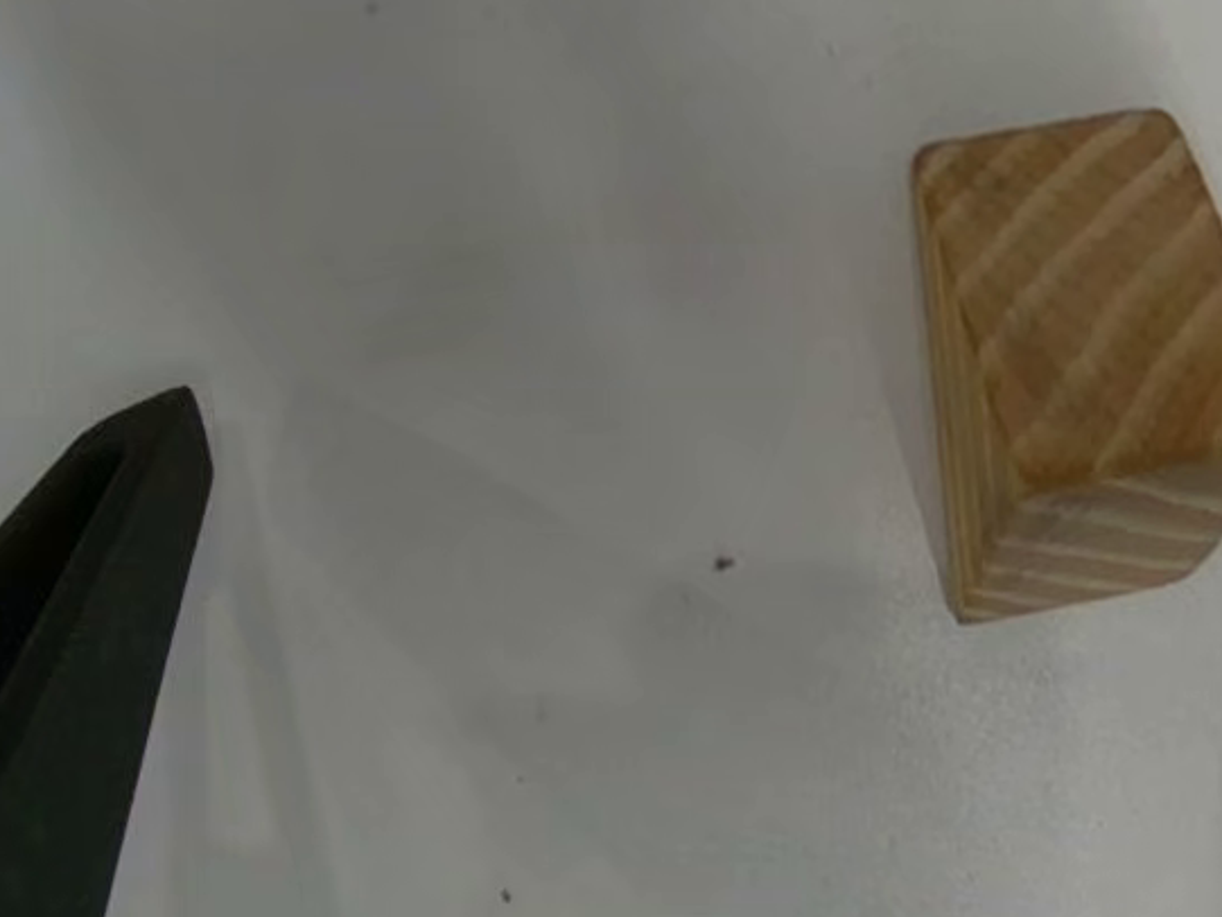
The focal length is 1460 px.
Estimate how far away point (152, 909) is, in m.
0.15
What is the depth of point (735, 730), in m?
0.15
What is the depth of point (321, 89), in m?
0.12
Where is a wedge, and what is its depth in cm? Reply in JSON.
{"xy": [1094, 355], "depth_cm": 12.4}
